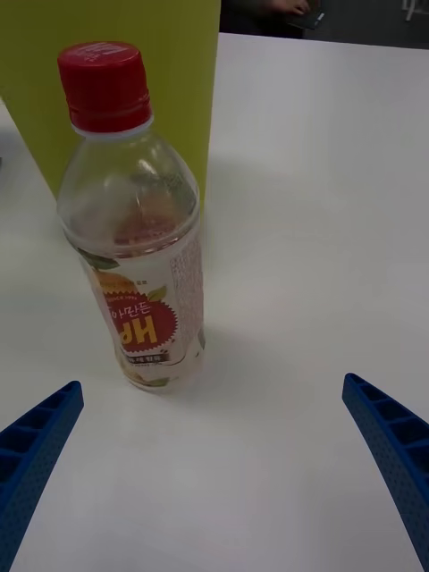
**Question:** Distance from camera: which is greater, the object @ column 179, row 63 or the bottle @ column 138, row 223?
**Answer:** It's the object @ column 179, row 63.

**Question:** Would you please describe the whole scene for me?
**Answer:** A clear plastic bottle with a red cap and a colourful label stands on a white surface, with a large yellow-green object behind it. Two dark blue gripper fingers reach in from the left and right edges. Part of a person's hand can be seen in the background at the top.

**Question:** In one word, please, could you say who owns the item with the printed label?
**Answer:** Unknown

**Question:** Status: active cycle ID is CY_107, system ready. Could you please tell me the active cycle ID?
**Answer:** The active cycle ID is CY_107.

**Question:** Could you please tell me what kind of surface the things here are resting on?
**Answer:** They are resting on a smooth, white surface that looks like a tabletop.

